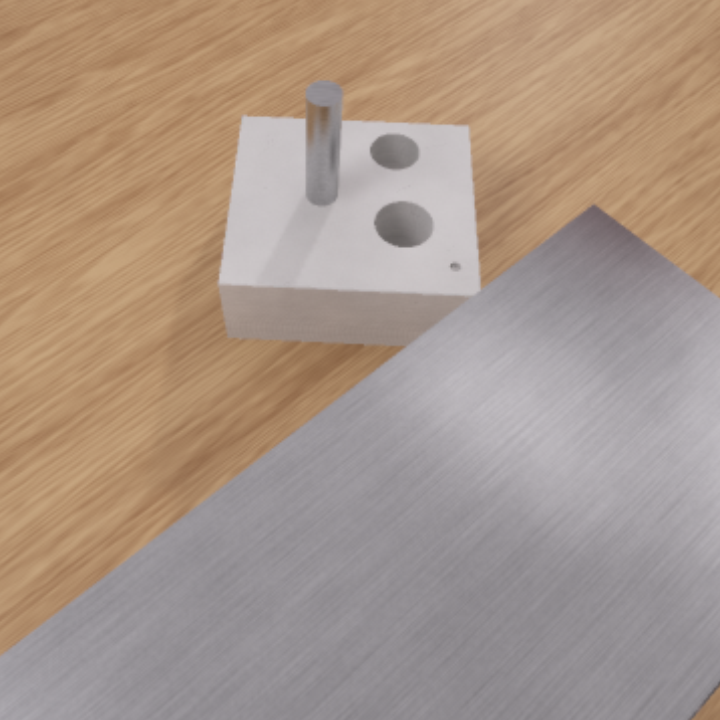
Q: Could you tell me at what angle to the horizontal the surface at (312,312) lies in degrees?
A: about 90 deg
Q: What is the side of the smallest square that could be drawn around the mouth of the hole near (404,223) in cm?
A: about 2.5 centimeters
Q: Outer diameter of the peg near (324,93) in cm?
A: about 1.4 centimeters
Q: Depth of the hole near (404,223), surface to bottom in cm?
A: about 2.5 centimeters
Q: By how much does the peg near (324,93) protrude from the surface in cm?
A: about 5.4 centimeters
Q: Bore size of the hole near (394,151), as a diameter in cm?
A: about 2.2 centimeters
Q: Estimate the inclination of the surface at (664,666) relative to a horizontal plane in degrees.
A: about 0 deg
